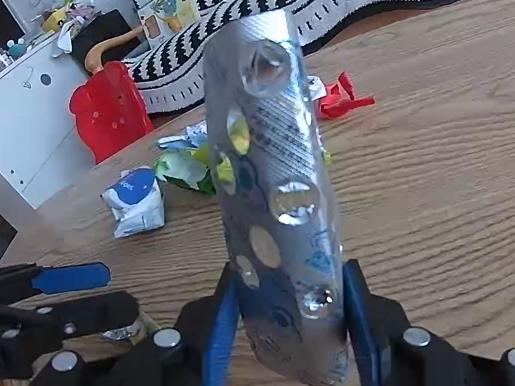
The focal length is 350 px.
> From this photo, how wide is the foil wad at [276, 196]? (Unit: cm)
3.3 cm.
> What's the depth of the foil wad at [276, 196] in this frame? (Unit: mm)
90 mm.
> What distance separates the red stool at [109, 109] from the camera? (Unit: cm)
103.6 cm.
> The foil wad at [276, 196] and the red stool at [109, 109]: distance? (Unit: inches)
45.6 in.
